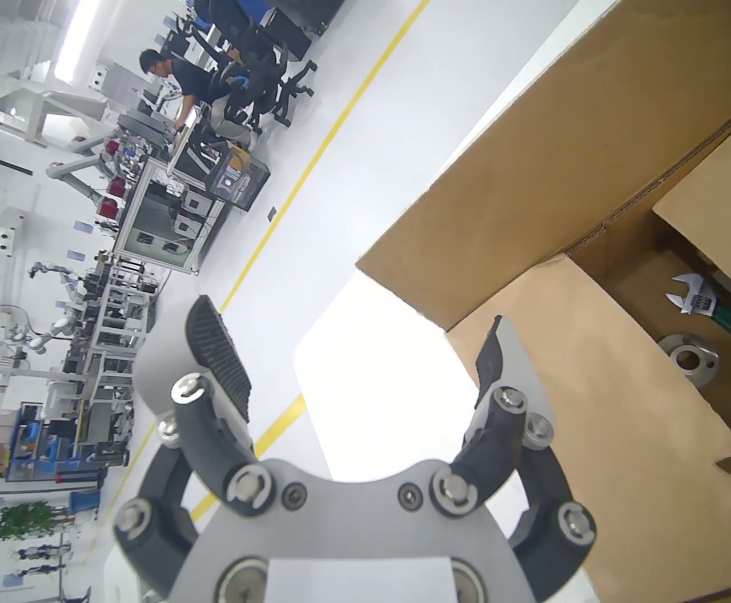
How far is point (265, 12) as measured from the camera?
2.620m

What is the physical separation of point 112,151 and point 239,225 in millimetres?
1486

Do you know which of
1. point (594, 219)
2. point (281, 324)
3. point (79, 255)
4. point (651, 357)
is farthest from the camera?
point (79, 255)

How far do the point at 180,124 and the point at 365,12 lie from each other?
196.8cm

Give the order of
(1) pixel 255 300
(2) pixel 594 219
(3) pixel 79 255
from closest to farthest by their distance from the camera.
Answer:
(2) pixel 594 219 → (1) pixel 255 300 → (3) pixel 79 255

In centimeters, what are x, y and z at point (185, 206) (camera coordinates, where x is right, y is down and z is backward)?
(-188.6, -109.9, -295.6)

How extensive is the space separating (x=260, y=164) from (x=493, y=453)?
3072mm

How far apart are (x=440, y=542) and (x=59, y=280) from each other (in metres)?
5.982

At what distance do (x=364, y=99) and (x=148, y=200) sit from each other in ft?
8.680

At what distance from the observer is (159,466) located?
0.077m

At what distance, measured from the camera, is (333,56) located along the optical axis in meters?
2.349

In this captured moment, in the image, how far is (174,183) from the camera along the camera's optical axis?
2976mm

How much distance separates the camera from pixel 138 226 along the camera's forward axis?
2998 mm

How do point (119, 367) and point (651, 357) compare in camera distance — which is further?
point (119, 367)

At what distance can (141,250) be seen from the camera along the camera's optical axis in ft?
10.172

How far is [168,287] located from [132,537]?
5.294 metres

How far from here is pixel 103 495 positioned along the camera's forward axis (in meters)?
4.322

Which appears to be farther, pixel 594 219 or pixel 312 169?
pixel 312 169

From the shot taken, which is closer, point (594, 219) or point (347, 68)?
point (594, 219)

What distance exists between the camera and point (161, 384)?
0.279 feet

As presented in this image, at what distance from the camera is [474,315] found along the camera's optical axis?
0.258 metres

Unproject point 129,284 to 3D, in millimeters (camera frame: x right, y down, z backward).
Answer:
(-3784, -356, -4409)

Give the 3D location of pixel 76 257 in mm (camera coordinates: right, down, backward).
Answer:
(-4502, -776, -4117)
